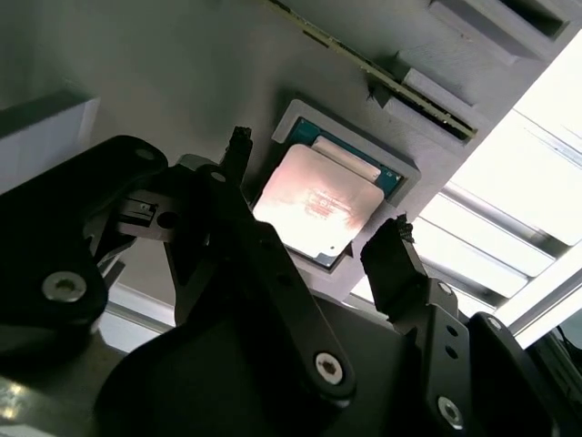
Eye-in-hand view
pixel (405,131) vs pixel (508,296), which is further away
pixel (508,296)
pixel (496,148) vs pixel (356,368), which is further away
pixel (496,148)
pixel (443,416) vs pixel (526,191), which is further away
pixel (526,191)
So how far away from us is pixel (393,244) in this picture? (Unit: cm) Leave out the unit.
13.6
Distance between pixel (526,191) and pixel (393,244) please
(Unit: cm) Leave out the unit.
7.5
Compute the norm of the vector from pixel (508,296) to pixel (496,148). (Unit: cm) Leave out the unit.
8.9
